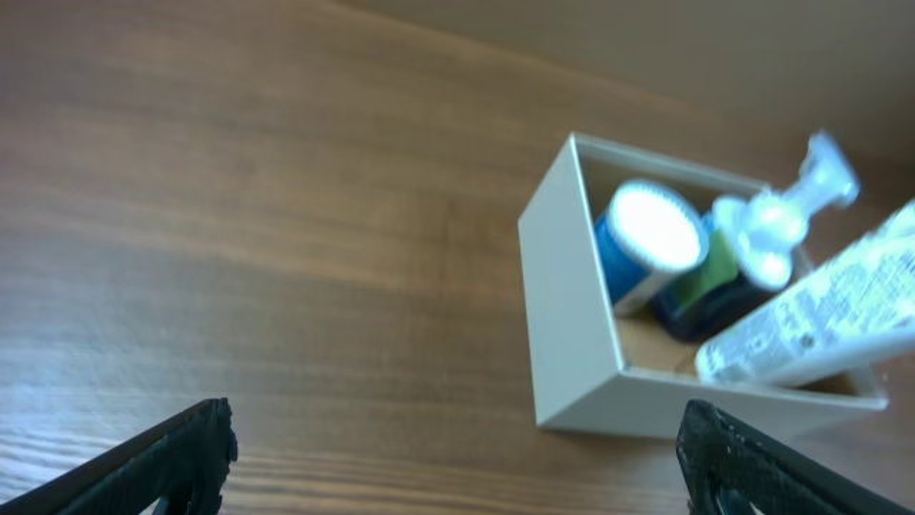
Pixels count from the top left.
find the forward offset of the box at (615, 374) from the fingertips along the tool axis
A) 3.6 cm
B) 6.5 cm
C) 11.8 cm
C
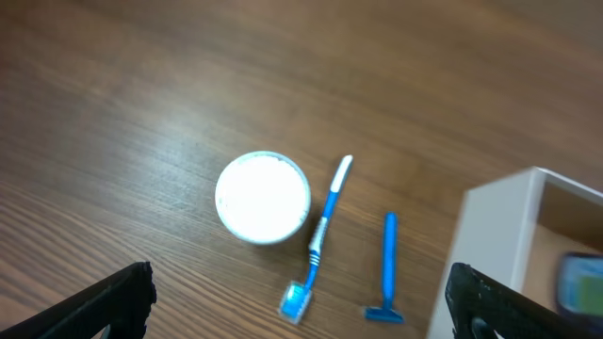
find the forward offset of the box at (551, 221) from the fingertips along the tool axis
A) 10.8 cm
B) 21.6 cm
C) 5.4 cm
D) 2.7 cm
B
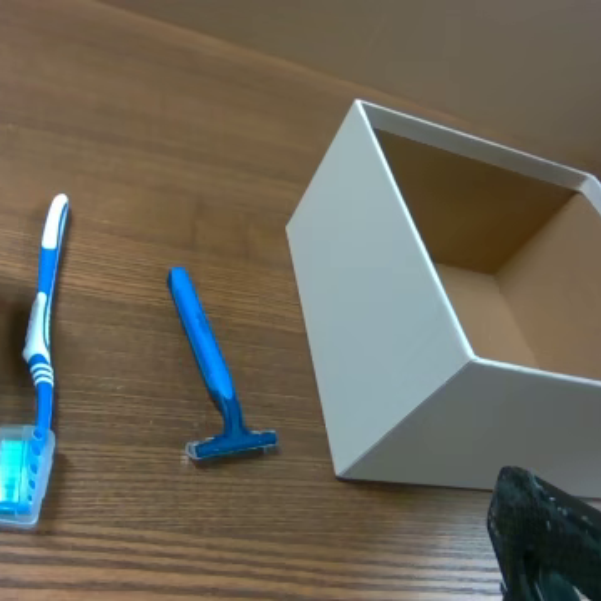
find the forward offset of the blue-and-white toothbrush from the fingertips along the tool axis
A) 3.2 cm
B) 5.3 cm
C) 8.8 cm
C
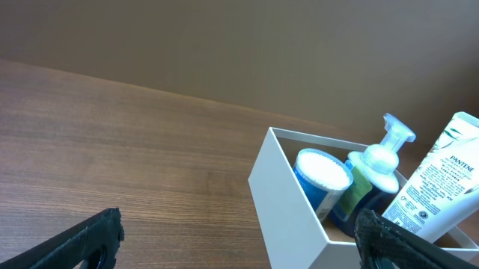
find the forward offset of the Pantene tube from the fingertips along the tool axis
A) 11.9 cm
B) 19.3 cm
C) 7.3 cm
A
